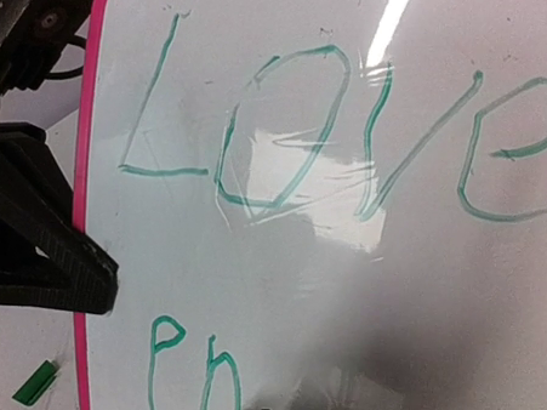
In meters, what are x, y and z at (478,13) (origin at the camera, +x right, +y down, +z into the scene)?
(0.054, -0.050, 0.093)

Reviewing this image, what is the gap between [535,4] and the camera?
0.287 ft

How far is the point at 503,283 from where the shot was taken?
9.9 cm

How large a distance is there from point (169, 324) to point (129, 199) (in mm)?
44

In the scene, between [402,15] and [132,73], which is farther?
[132,73]

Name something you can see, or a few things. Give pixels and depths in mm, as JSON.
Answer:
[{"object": "whiteboard", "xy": [438, 339], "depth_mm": 106}]

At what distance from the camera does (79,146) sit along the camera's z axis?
135 millimetres

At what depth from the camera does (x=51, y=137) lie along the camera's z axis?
0.518 meters

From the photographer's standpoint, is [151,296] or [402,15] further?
[151,296]

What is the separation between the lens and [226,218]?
12.1 centimetres

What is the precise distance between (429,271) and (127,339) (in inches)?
4.13

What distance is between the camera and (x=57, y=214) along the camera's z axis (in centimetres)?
13.6

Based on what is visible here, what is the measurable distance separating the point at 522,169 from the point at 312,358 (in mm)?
79

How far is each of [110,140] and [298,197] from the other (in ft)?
0.217

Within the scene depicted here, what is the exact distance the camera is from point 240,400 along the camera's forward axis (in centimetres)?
12.8

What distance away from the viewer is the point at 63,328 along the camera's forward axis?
30.0 cm

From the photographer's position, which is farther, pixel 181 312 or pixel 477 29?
pixel 181 312

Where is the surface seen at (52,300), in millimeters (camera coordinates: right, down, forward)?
(-80, 34, 135)
